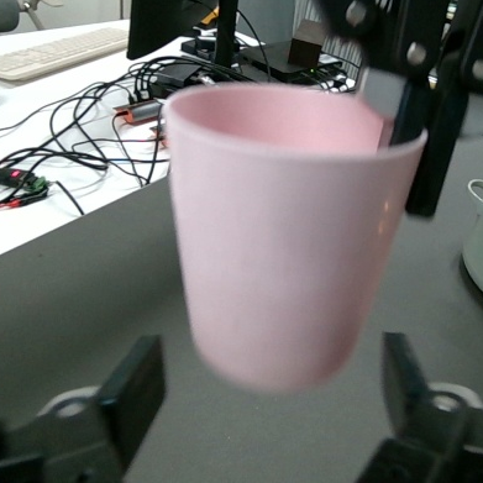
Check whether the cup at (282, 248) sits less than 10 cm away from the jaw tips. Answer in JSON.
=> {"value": true}
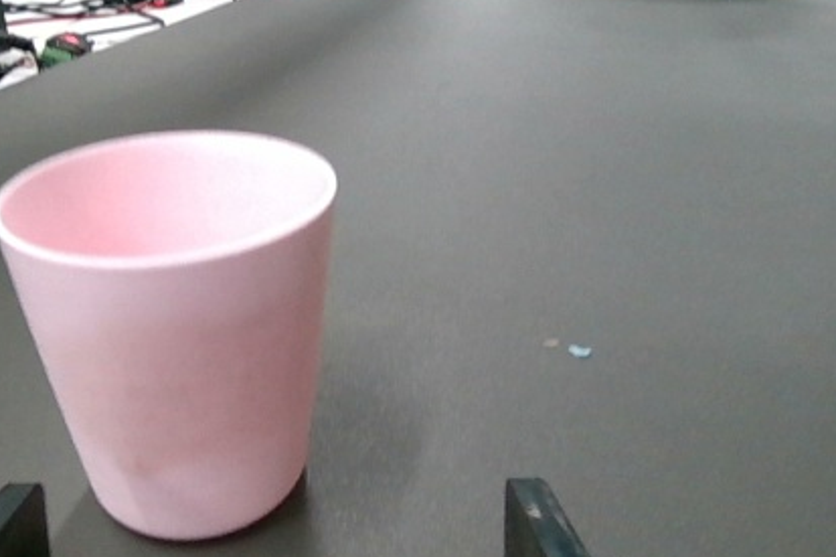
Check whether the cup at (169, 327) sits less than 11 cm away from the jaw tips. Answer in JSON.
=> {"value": true}
